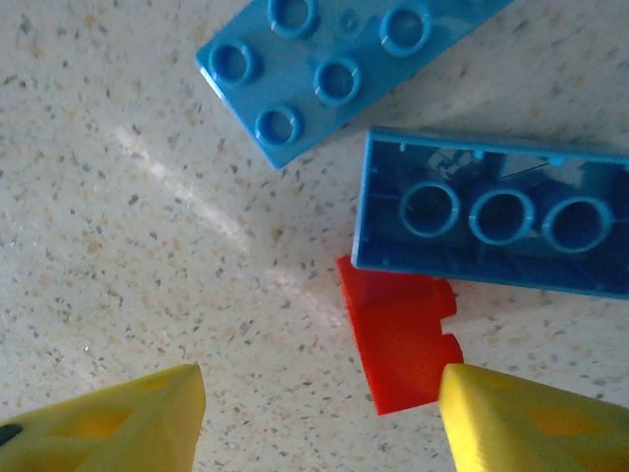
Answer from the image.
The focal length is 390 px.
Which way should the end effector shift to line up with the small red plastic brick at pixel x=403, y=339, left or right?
From what I can see, right.
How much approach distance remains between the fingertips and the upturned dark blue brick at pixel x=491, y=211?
Still 0.7 in.
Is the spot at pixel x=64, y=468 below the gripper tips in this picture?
Yes.
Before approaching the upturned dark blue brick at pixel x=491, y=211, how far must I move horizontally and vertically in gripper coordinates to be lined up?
Move the gripper 1.6 in right and 1.5 in up.
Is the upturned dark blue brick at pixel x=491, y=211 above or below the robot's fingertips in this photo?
The upturned dark blue brick at pixel x=491, y=211 appears above the robot's fingertips in the photo.
